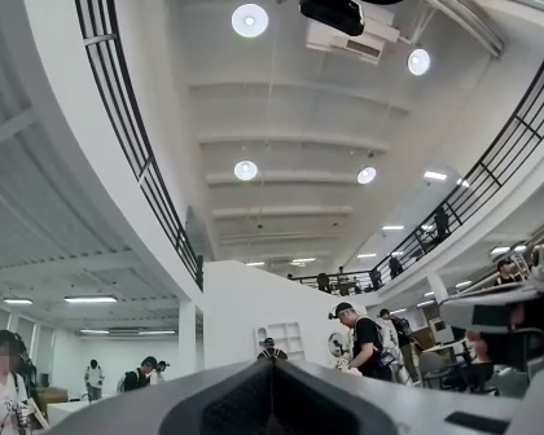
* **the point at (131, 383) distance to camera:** 5.9 feet
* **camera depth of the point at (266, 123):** 17.4 feet
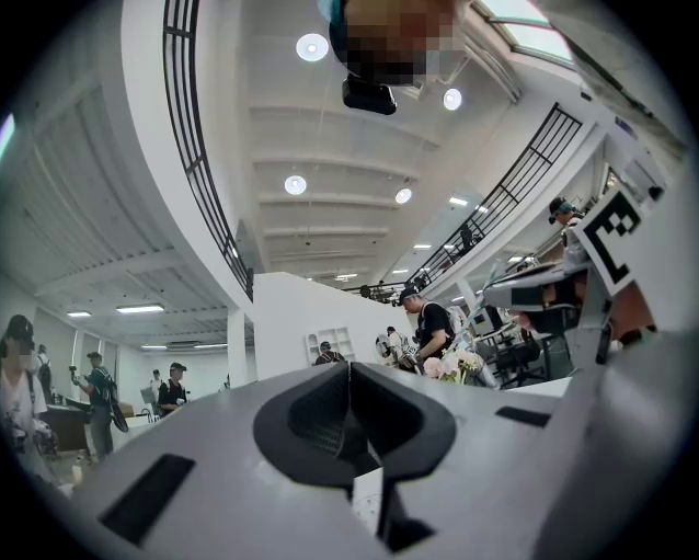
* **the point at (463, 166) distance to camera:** 13.8 feet
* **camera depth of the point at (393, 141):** 14.3 feet
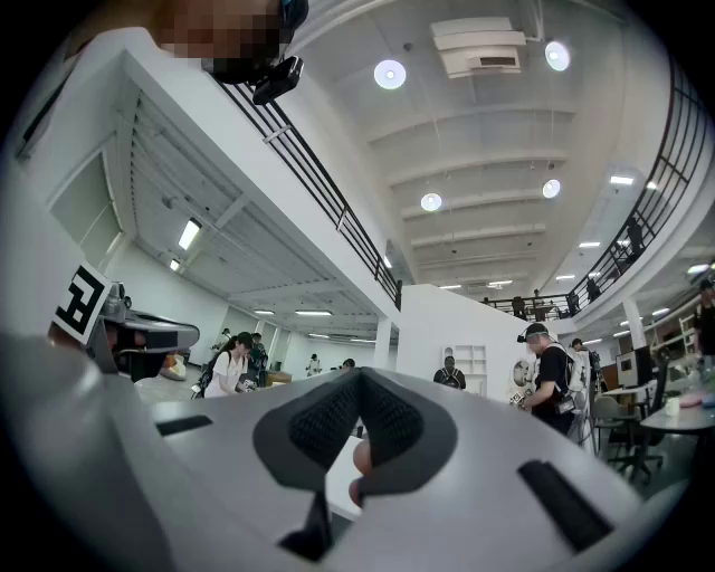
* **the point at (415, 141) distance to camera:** 12.0 feet
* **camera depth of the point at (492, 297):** 25.6 feet
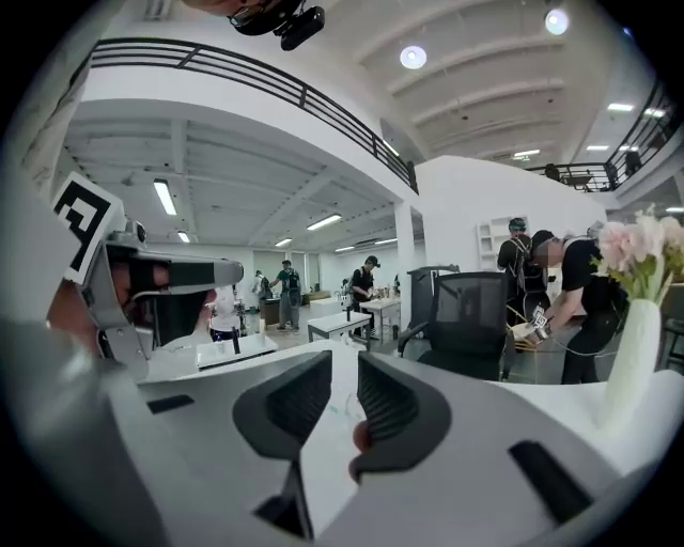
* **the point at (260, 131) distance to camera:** 3.8 feet
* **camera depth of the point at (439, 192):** 10.6 feet
